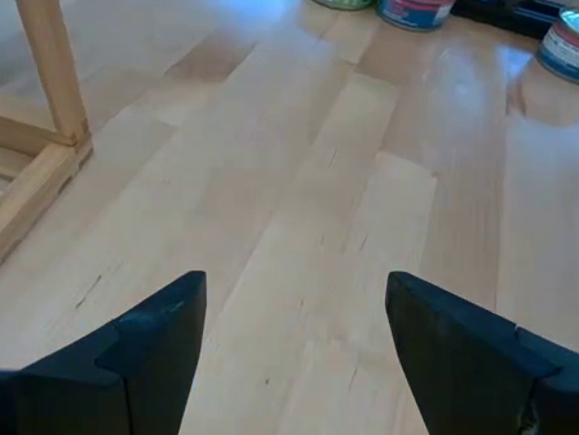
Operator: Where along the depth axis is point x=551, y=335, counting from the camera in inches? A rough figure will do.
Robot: Roughly 10 inches from the viewpoint.
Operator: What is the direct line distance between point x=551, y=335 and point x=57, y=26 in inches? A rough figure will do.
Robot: 12 inches
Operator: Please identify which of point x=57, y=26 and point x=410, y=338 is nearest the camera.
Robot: The closer one is point x=410, y=338.
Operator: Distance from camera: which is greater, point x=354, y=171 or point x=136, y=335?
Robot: Point x=354, y=171 is deeper.
